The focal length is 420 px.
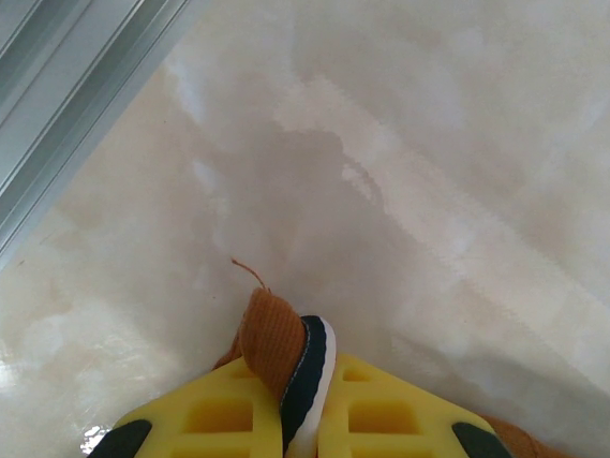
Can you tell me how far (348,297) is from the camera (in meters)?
0.100

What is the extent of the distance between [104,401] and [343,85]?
3.63 inches

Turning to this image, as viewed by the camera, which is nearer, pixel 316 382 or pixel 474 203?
pixel 316 382

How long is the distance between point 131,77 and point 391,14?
0.198ft

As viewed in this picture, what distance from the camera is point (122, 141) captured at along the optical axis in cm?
9.2

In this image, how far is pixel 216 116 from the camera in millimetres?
93

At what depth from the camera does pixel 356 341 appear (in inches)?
3.98

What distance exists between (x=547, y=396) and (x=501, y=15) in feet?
0.302

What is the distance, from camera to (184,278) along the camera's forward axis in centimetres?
9.7

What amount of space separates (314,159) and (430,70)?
3.3cm

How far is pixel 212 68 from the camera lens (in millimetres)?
92

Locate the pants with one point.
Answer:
[268, 337]

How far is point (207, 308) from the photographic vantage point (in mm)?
98

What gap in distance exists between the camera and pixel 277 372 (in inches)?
2.98

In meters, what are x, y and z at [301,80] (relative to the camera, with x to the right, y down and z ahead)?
(-0.001, -0.033, 0.093)

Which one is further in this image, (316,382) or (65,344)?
(65,344)

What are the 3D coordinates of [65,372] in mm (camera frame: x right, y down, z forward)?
(-56, 34, 98)
